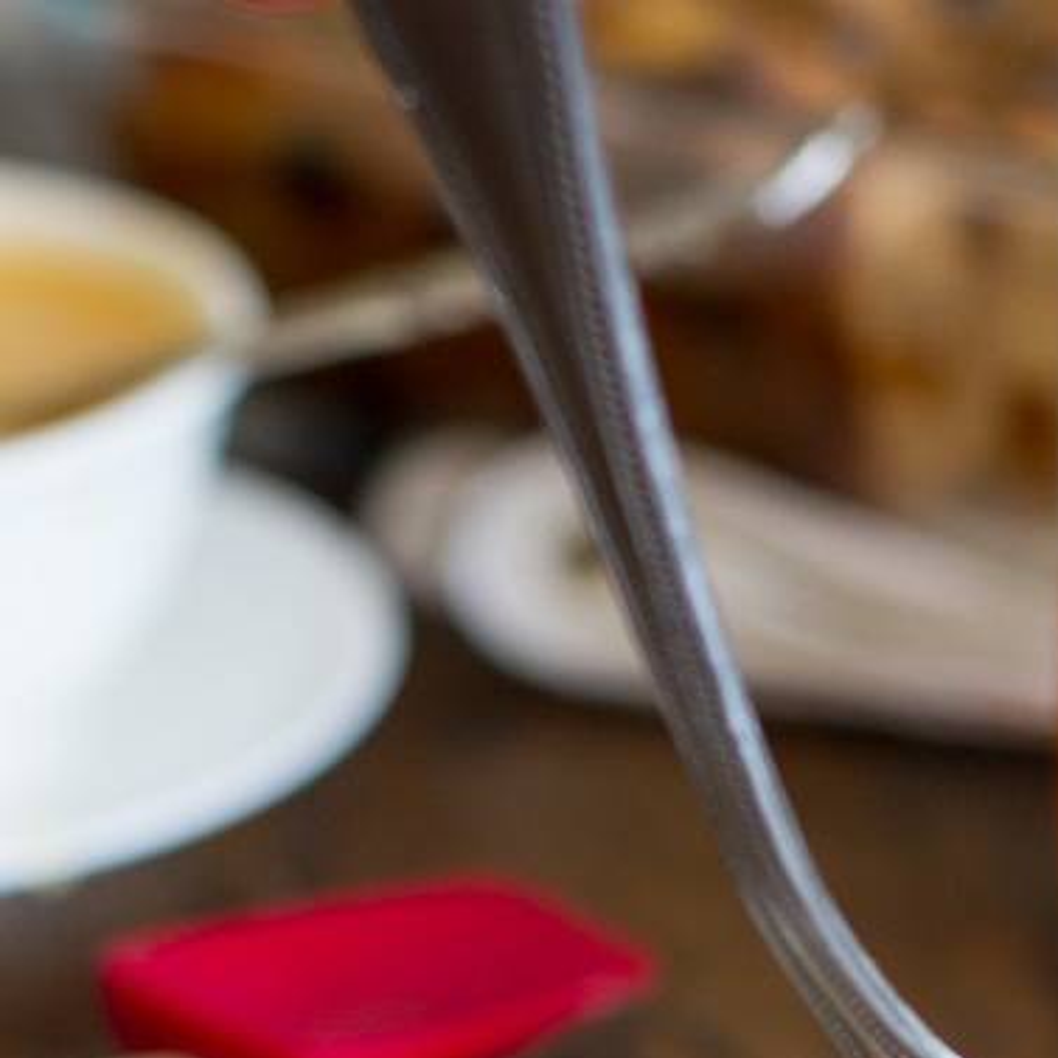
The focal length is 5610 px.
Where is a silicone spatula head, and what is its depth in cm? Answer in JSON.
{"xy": [366, 992], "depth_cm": 60.1}
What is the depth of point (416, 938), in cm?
60.9
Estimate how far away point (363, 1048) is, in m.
0.587
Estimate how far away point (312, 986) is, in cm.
60.0
